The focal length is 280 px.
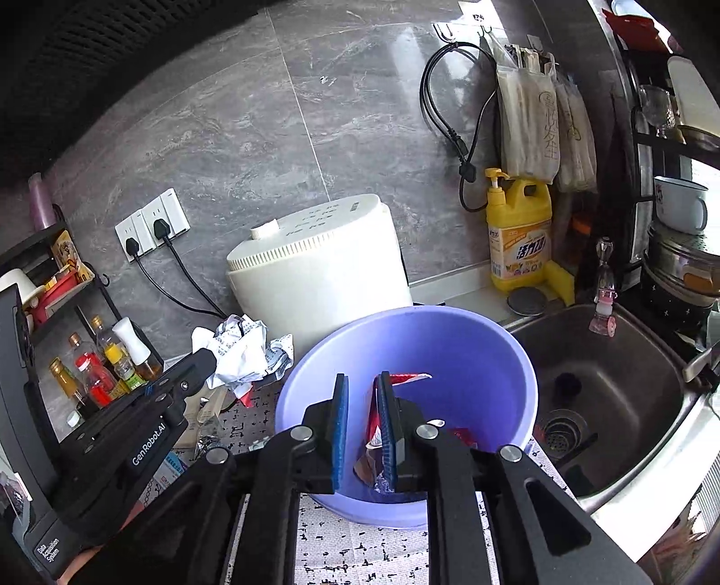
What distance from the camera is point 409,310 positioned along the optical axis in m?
0.26

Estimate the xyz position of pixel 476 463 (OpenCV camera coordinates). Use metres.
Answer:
(0.035, 0.047, 0.068)

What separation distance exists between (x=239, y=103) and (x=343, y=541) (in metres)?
0.63

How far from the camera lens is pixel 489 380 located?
0.23 meters

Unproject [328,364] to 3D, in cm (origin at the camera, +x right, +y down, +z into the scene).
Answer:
(-3.0, 5.3, 25.7)

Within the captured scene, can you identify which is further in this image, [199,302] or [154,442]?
[199,302]

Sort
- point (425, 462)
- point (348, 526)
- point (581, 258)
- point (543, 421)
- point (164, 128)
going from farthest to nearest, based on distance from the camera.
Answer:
point (581, 258) > point (543, 421) > point (164, 128) > point (348, 526) > point (425, 462)

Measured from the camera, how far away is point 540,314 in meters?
0.42

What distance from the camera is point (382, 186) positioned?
0.45 meters

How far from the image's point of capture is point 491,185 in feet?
1.43

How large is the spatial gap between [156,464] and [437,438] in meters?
0.11

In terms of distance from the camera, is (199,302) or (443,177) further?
(199,302)

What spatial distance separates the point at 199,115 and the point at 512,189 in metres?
0.57

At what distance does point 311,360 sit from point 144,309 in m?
0.51

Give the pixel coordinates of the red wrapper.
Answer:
[373,422]

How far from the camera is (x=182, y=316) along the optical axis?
0.51 meters

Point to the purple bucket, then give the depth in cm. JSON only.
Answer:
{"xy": [504, 360], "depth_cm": 19.6}

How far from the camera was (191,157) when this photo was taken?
365 mm

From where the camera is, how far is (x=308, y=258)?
0.25 meters
